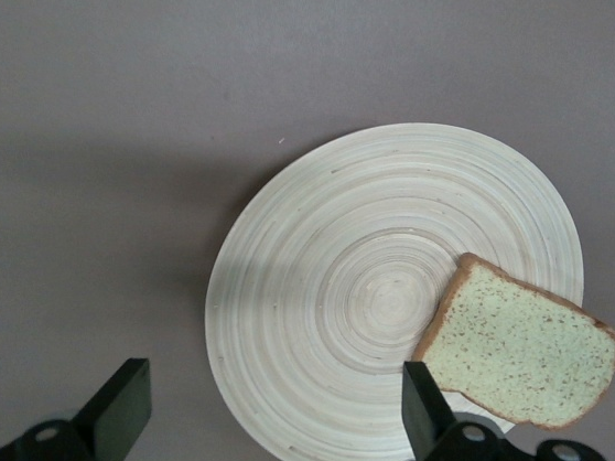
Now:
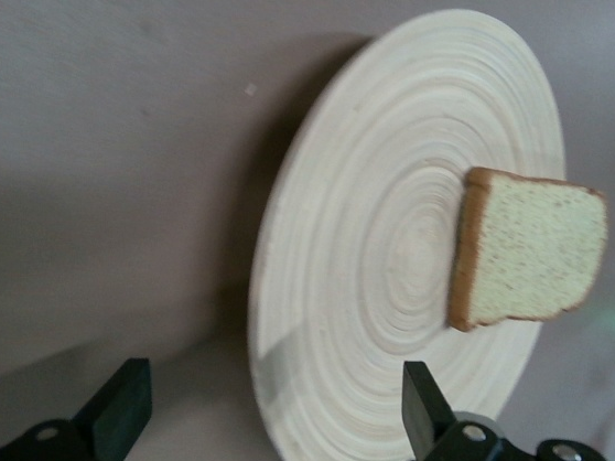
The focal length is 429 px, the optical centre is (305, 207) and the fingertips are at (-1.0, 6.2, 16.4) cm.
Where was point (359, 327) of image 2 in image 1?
[312, 323]
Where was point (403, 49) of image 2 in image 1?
[386, 141]
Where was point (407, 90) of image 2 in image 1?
[393, 171]
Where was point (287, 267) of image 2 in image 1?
[248, 250]
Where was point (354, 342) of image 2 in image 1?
[304, 331]
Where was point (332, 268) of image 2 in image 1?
[296, 270]
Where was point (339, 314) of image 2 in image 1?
[294, 304]
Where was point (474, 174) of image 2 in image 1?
[463, 258]
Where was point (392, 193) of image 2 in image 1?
[371, 242]
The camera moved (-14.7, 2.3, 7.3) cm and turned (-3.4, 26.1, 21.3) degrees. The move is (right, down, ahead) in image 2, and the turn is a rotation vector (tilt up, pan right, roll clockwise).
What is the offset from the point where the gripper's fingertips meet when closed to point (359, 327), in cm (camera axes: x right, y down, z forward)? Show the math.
Match in image 1: (312, 323)
Lens distortion: small
With the camera's turn undone = (312, 323) rotated by (3.4, -26.1, -21.3) degrees = (152, 331)
Shift in x = 152 - 359 = -207 px
Pixels from centre = 152 - 305 = -153 px
Depth = (focal length * move right - pixels from centre * move ahead) / shift = (429 * (-14.7) - (-153) * 7.3) / (-207) = (-6306.3 - (-1116.9)) / (-207) = -5189.4 / (-207) = 25.1 cm
Right of the camera = (x - centre x) * depth / focal length = (359 - 305) * 25.1 / 429 = 3.2 cm
Down from the camera = (y - centre y) * depth / focal length = (327 - 207) * 25.1 / 429 = 7.0 cm
Offset = (right, down, depth) - fingertips = (3.2, 7.0, 25.1) - (-1.0, 6.2, 16.4) = (4.2, 0.8, 8.7) cm
Is that point where the fingertips would close? no
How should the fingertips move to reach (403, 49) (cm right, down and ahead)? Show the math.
Match in image 1: (386, 141)
Lens distortion: small
With the camera's turn undone = (386, 141) rotated by (3.4, -26.1, -21.3) degrees = (155, 124)
Shift in x = 155 - 403 = -248 px
Pixels from centre = 155 - 305 = -150 px
Depth = (focal length * move right - pixels from centre * move ahead) / shift = (429 * (-14.7) - (-150) * 7.3) / (-248) = (-6306.3 - (-1095)) / (-248) = -5211.3 / (-248) = 21.0 cm
Right of the camera = (x - centre x) * depth / focal length = (403 - 305) * 21.0 / 429 = 4.8 cm
Down from the camera = (y - centre y) * depth / focal length = (49 - 207) * 21.0 / 429 = -7.7 cm
Offset = (right, down, depth) - fingertips = (4.8, -7.7, 21.0) - (-1.0, 6.2, 16.4) = (5.8, -13.9, 4.6) cm
Is that point where the fingertips would close? no
